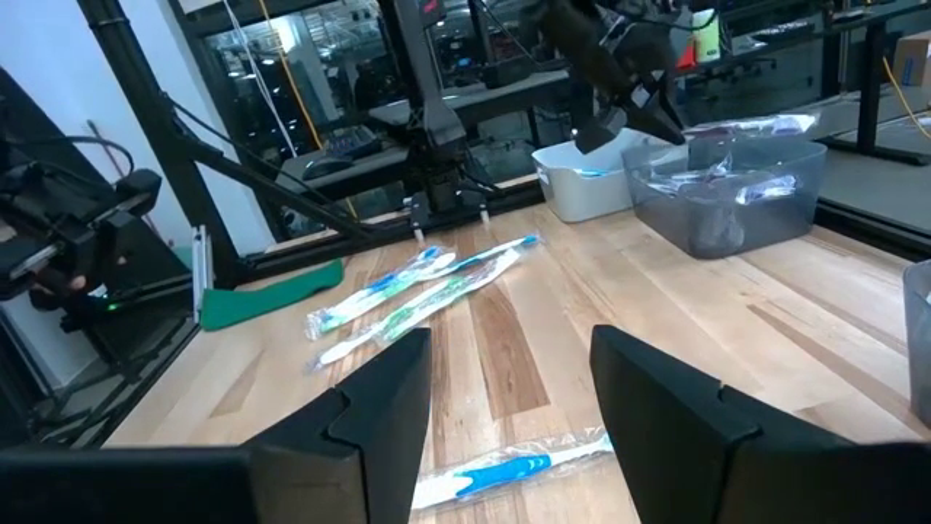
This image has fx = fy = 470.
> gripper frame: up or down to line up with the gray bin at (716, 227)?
down
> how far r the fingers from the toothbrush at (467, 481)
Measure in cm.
22.0 centimeters
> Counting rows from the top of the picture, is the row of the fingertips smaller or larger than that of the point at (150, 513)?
smaller
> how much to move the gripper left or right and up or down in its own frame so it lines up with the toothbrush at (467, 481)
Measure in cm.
left: 1.6 centimeters, down: 17.5 centimeters
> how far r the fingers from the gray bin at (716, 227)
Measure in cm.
41.3 centimeters
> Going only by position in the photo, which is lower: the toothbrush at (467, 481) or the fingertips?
the toothbrush at (467, 481)
